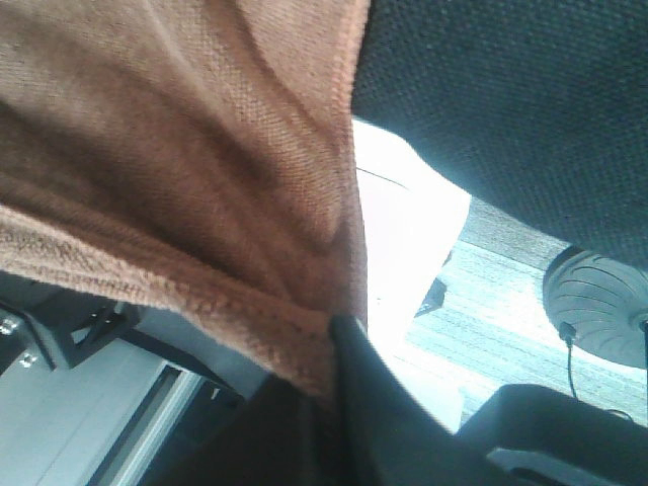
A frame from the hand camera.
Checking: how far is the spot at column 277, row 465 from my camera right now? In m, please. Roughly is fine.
Close to 0.06 metres.

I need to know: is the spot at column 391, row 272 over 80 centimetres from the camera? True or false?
false

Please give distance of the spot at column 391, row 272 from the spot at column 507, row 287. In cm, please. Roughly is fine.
Around 99 centimetres.

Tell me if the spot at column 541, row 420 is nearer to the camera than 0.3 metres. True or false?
true

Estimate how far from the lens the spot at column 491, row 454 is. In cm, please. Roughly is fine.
It's about 19 centimetres away.

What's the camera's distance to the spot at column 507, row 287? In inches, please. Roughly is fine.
Around 54 inches.

